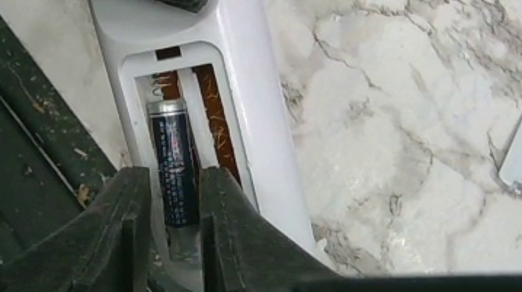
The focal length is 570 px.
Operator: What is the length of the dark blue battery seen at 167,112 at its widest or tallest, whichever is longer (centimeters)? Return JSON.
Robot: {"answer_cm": 3.3}
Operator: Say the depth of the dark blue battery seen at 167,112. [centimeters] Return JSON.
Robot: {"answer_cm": 14.5}
